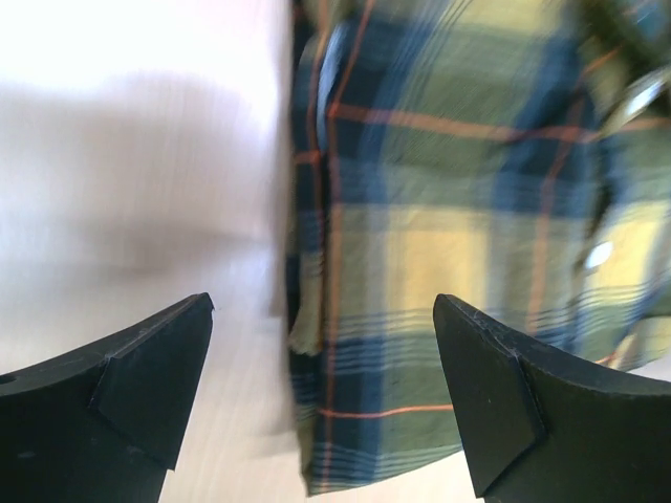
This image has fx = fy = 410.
Q: Is the pointing axis of your fingers within 4 centimeters of the plaid cloth at (457, 173)?
A: no
Q: Give the along-axis distance from the fingertip plane to the white button at (602, 252). Measure in cm.
A: The white button at (602, 252): 5.3 centimeters.
Q: Estimate the distance between the camera and the plaid cloth at (457, 173). Measure in cm.
A: It's 18.1 centimeters away.
Q: how far left-right is the white button at (602, 252) relative to the hand
Measure in cm.
A: Should be 14.9 centimeters right.
